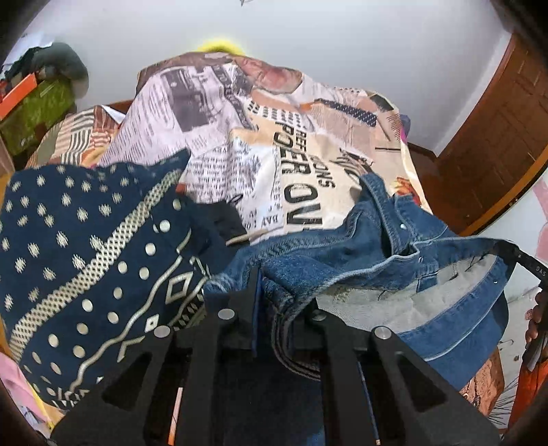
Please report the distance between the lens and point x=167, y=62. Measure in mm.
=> 309
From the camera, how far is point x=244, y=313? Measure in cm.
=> 7.6
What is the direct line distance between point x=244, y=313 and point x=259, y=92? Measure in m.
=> 0.444
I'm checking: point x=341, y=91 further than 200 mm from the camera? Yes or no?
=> Yes
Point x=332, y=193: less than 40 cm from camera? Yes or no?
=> Yes
